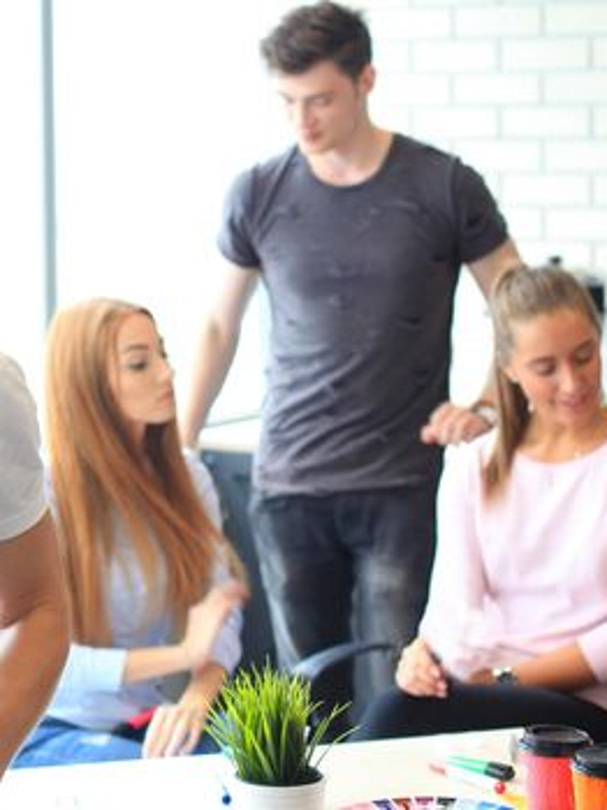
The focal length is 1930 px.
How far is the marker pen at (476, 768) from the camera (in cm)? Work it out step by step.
Opposite edges: (446, 757), (515, 775)
Physical span parallel to the image plane ≈ 9.2 cm
Span in pixels = √((515 - 446)² + (775 - 757)²) = 71 px
Depth = focal length × physical span / span in pixels = 1930 × 9.2 / 71 = 250.1 cm
